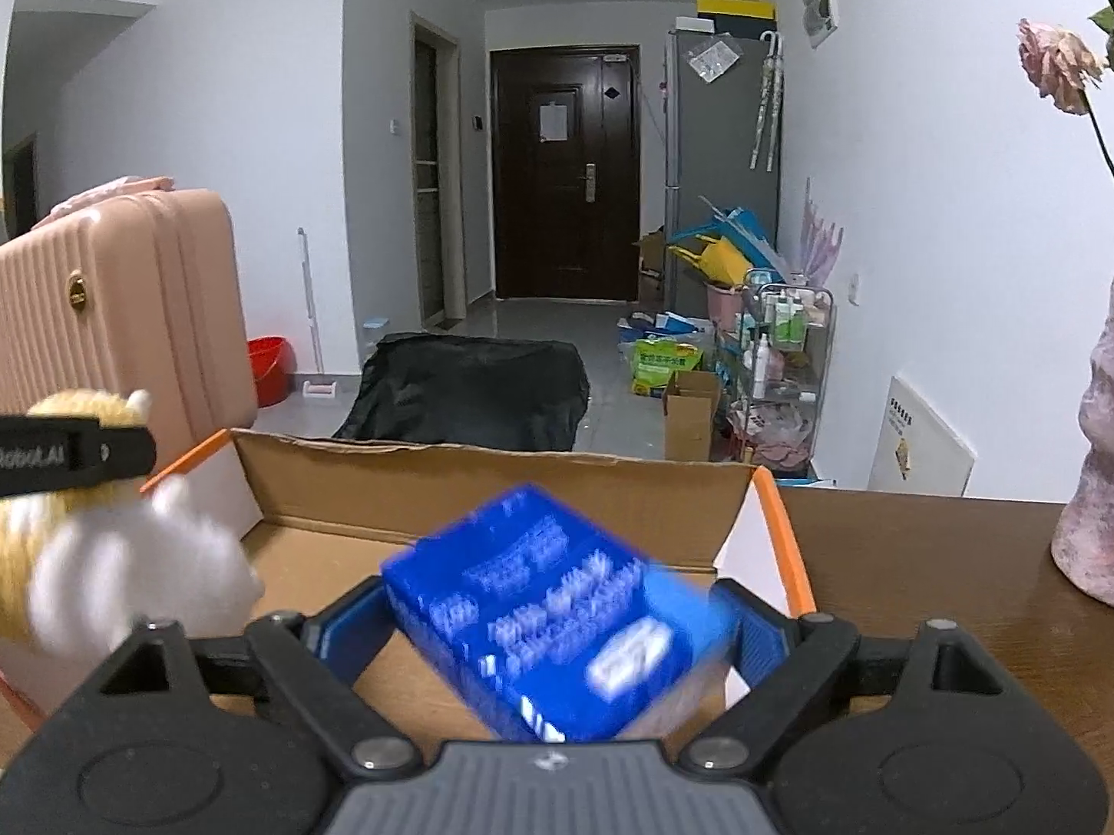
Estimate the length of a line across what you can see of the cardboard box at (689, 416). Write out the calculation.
Real span ≈ 17.4 cm
Endpoints: (664, 416), (714, 416)
Apparent span = 714 - 664 = 50 px
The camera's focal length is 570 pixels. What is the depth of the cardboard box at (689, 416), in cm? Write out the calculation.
Distance from the camera = focal length × real span / apparent span = 570 × 17.4 / 50 = 198.4 cm
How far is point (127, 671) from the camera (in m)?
0.07
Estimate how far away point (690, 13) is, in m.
3.33
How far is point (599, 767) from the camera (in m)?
0.05
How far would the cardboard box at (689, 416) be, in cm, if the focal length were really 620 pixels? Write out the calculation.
Distance from the camera = focal length × real span / apparent span = 620 × 17.4 / 50 = 215.8 cm
